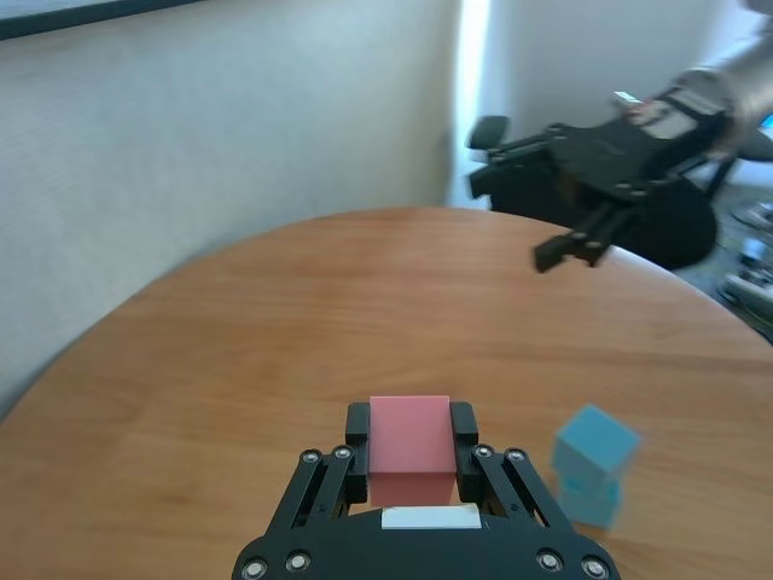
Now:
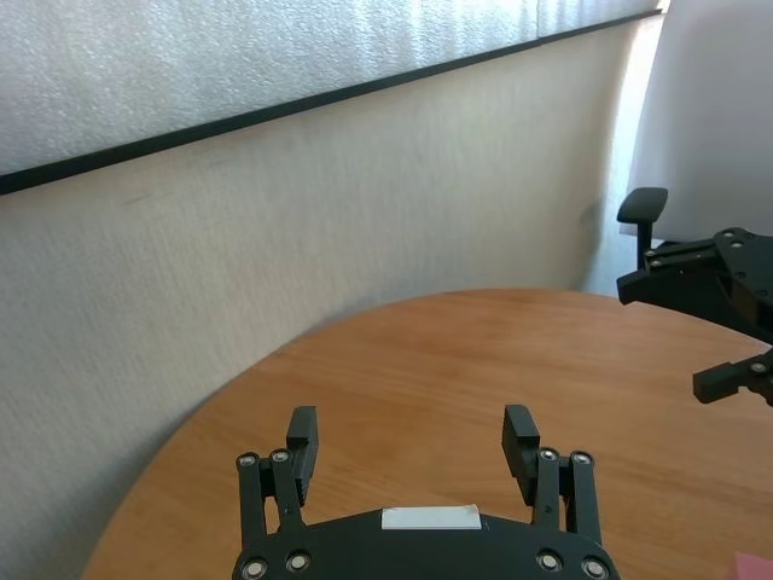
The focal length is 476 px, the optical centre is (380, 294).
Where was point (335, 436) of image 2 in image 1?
[214, 367]
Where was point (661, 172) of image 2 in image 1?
[502, 98]
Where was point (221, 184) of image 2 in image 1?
[35, 101]
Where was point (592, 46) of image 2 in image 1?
out of view
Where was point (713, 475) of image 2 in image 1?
[556, 343]
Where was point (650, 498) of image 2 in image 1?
[509, 369]
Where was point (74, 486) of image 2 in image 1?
out of view
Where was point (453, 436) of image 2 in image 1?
[334, 348]
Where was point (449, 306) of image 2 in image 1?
[318, 230]
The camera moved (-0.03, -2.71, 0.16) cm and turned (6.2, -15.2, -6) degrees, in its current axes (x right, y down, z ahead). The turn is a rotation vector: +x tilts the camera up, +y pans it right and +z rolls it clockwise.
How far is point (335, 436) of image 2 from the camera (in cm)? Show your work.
In image 1: (214, 367)
Lens distortion: small
With the camera's turn undone = (214, 367) rotated by (-6.2, 15.2, 6) degrees = (335, 404)
Parallax in y = 404 - 436 = -32 px
Pixels from centre = 404 - 294 = 110 px
Depth = (focal length * move down - pixels from centre * move ahead) / parallax = (476 * (-2.71) - 110 * 0.16) / (-32) = (-1289.96 - 17.6) / (-32) = -1307.56 / (-32) = 40.9 cm
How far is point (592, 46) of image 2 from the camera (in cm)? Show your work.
In image 1: out of view, so can't triangulate
Depth by eye ~ 96.9 cm
